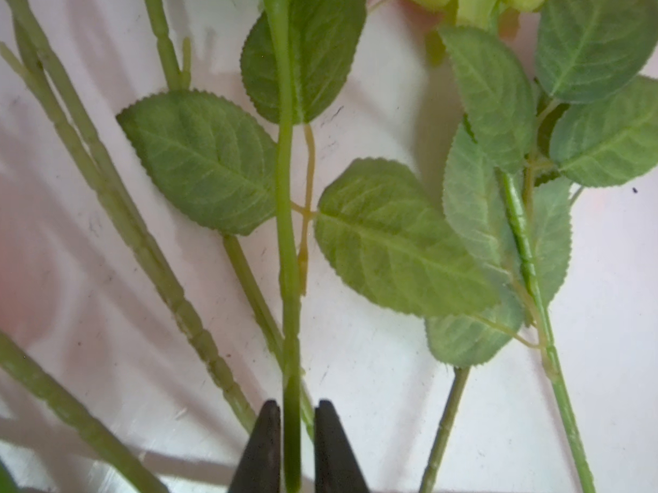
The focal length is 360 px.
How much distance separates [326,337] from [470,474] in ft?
0.29

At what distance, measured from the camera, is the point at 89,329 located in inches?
3.85

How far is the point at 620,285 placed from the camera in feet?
0.66

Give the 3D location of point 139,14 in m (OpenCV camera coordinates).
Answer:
(-0.057, -0.065, 0.099)

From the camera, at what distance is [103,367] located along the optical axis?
0.10 metres

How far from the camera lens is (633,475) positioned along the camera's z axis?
21.0 cm

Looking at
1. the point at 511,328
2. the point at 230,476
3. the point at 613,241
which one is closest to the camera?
the point at 230,476

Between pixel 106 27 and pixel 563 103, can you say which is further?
pixel 563 103

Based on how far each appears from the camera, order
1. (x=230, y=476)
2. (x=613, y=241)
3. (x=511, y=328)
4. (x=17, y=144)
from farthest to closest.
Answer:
(x=613, y=241), (x=511, y=328), (x=230, y=476), (x=17, y=144)

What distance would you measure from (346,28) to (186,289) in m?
0.08

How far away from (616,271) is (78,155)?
9.58 inches

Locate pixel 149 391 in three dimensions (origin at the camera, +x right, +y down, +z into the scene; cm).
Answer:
(-5.4, 4.0, 10.6)

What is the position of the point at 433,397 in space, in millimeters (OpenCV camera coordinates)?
(40, 55, 152)

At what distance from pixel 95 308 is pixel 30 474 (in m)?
0.04

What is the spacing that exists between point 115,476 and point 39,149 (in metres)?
0.09

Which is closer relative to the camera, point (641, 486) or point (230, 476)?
point (230, 476)

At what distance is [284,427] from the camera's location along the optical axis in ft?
0.31

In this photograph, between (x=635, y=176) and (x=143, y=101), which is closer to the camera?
(x=143, y=101)

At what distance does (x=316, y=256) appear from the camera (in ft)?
0.42

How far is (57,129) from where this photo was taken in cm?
9.1

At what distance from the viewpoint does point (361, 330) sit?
0.14 meters

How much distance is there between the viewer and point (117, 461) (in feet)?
0.32

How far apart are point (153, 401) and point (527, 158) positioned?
14.4cm
